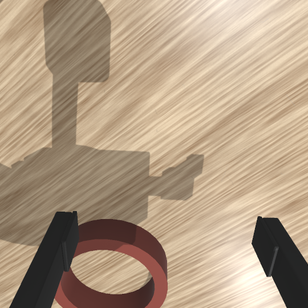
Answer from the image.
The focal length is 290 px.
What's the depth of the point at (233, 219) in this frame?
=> 23.3 cm.
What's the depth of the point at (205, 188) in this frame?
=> 22.2 cm.
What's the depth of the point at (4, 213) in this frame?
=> 23.6 cm.
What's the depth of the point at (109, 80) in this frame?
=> 18.9 cm.
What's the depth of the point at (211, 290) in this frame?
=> 26.7 cm.
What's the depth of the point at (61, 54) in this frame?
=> 18.3 cm.
